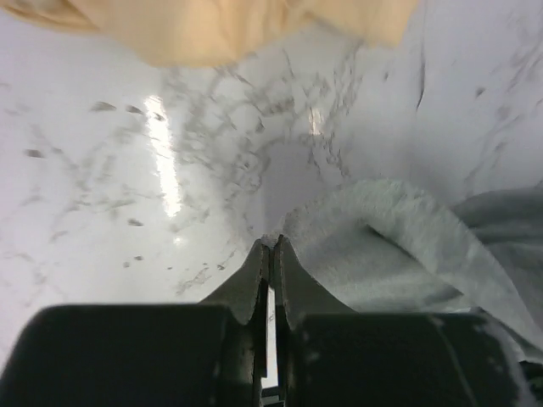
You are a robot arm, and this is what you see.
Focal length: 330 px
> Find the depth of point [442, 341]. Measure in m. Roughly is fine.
0.03 meters.
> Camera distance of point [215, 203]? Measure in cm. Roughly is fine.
28 centimeters.
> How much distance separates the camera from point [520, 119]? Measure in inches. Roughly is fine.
11 inches.
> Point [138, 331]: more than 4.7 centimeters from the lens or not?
No.
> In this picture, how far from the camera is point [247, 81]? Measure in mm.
243 millimeters.
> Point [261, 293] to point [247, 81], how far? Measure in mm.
192 millimeters.
